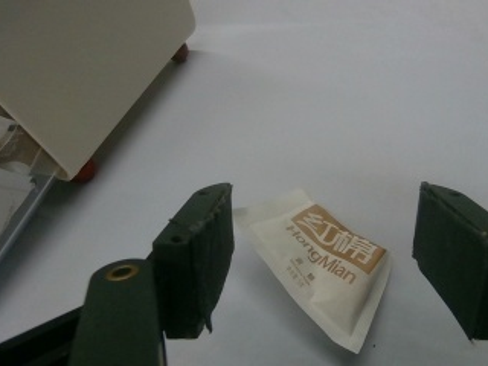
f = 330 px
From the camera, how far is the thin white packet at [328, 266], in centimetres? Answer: Close to 13.4 cm.
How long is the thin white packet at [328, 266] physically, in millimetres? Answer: 65 mm, roughly.
